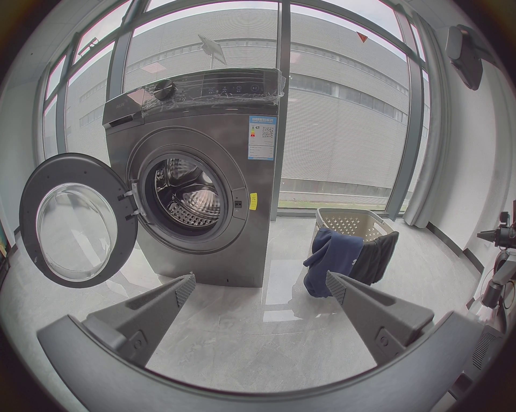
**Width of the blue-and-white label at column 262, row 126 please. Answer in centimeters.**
6.7

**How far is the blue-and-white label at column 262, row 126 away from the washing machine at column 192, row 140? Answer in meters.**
0.188

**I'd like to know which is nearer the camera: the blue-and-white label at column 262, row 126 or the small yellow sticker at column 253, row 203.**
blue-and-white label

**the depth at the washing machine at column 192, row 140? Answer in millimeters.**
334

